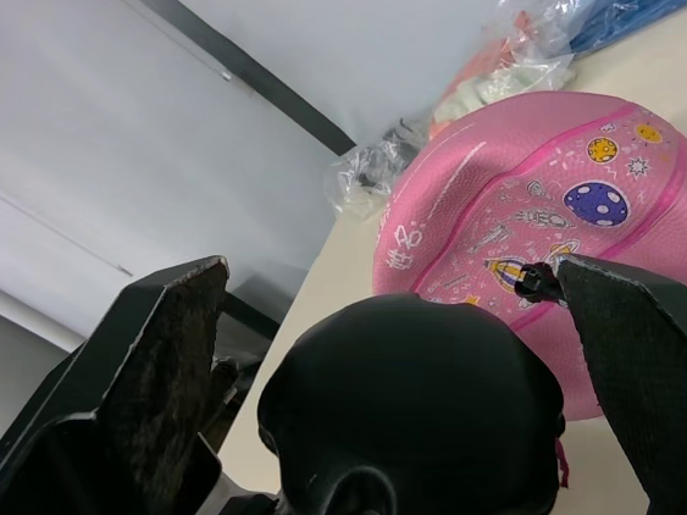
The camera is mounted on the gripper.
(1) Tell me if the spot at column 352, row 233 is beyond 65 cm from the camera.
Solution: Yes
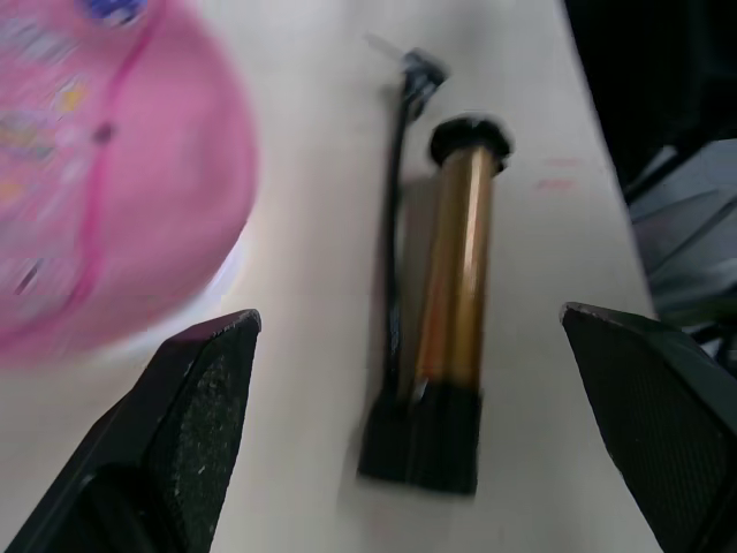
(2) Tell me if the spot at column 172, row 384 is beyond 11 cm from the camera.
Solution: No
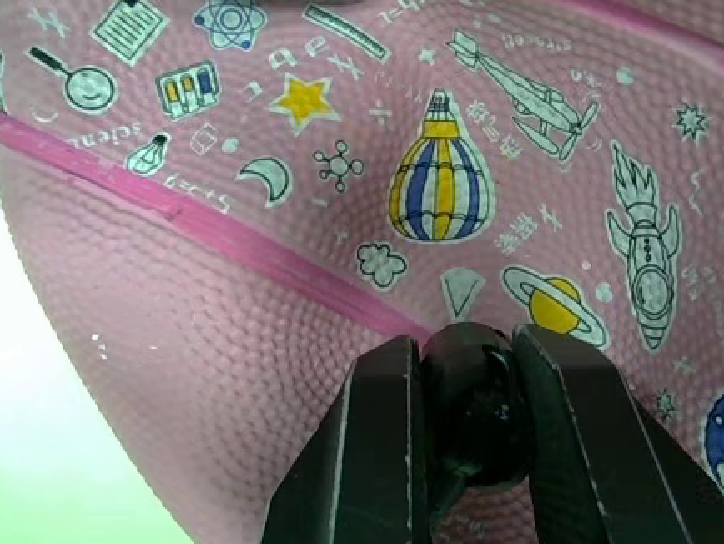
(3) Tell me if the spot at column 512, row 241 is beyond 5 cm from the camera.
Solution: Yes
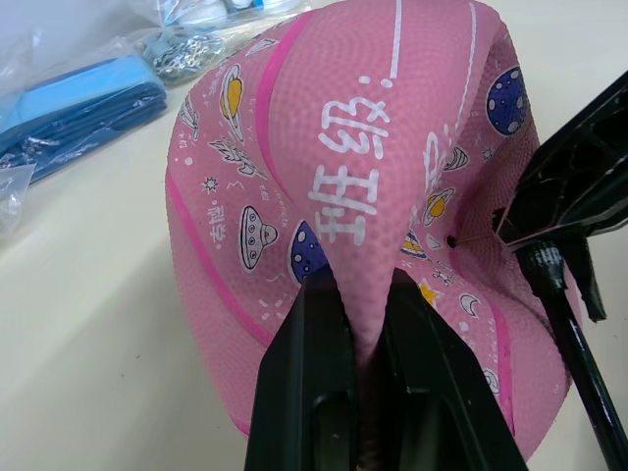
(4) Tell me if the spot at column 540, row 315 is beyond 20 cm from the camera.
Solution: No
